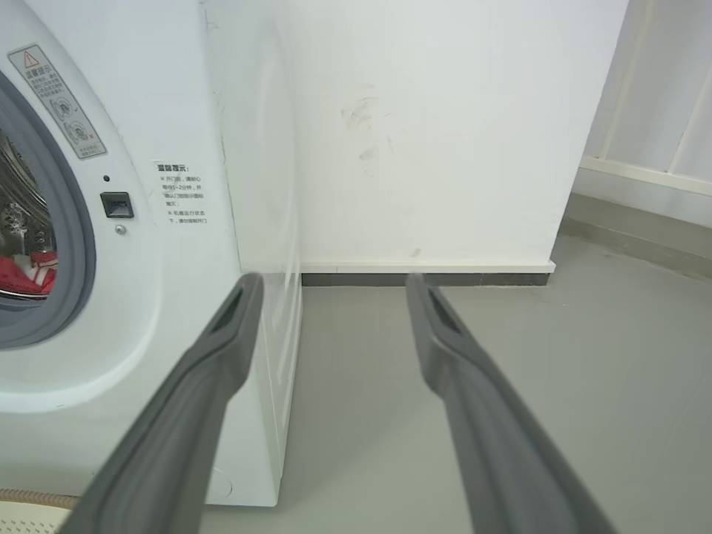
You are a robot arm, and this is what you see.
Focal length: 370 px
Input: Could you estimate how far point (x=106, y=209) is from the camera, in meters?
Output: ~0.28 m
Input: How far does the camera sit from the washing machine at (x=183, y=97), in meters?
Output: ~0.23 m
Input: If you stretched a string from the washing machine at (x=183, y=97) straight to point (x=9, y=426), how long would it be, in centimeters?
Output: ~47 cm
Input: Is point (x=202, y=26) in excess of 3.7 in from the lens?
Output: yes
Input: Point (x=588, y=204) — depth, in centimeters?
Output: ~142 cm
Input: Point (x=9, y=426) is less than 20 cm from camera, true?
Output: no
